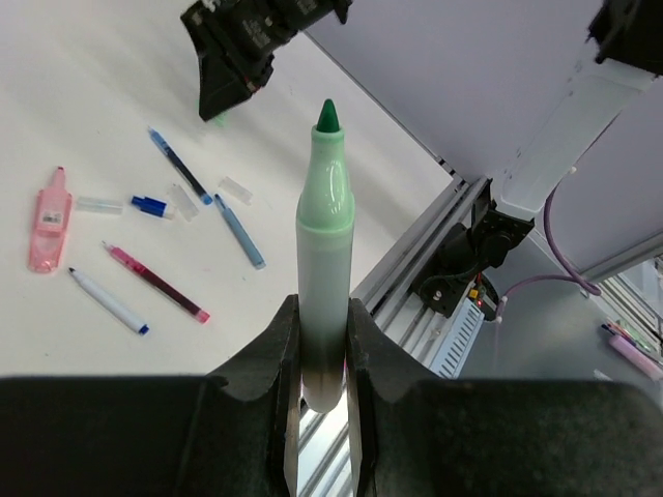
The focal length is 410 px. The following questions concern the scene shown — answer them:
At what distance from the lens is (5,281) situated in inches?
12.86

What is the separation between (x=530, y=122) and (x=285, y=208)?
0.52 meters

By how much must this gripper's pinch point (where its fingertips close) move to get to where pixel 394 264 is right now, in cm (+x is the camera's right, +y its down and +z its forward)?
(8.8, -0.2, 42.1)

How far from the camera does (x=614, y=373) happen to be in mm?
697

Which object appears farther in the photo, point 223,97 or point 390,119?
point 390,119

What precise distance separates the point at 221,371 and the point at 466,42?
32.34 inches

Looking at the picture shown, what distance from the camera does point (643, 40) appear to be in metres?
0.33

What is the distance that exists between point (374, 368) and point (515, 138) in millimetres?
816

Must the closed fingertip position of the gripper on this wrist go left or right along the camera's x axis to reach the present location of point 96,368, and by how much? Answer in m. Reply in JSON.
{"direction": "left", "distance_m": 0.191}

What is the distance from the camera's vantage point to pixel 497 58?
28.51 inches

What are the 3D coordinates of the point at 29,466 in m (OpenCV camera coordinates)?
(-0.023, 0.016, 0.030)

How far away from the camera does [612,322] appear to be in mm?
767

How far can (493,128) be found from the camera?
0.79m

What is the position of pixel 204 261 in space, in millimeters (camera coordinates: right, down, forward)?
(-135, 10, 425)

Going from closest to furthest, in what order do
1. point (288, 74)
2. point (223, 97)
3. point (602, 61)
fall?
point (602, 61) < point (223, 97) < point (288, 74)

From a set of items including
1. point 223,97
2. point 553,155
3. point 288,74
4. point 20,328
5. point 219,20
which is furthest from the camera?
point 288,74

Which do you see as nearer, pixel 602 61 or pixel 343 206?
pixel 343 206

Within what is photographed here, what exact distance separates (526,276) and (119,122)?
678mm

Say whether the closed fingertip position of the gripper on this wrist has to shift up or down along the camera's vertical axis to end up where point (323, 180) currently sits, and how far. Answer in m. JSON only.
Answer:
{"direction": "up", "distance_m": 0.036}

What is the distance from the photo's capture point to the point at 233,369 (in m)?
0.08

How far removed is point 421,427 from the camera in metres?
0.04

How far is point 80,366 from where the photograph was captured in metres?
0.32

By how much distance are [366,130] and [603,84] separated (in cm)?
40.1

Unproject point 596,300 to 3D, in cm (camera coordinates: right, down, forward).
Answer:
(52.6, 9.7, 79.9)

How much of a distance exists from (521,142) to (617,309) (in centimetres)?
40.1

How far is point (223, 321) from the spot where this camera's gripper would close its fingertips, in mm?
278

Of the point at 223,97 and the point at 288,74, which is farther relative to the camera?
the point at 288,74
